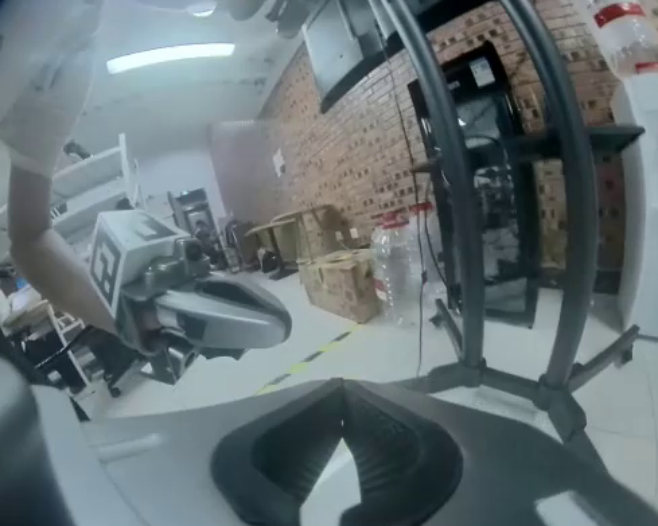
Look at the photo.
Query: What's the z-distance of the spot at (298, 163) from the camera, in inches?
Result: 86.5 in
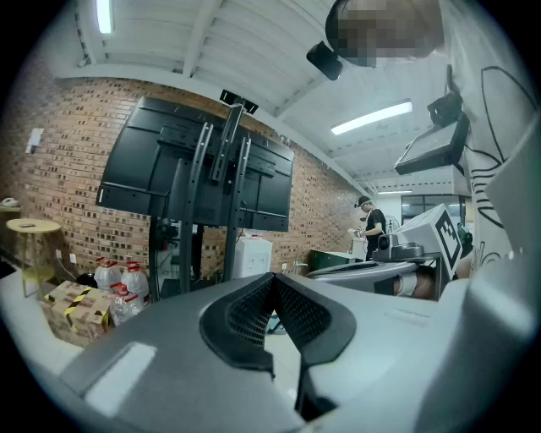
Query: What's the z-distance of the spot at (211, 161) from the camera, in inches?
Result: 24.0 in
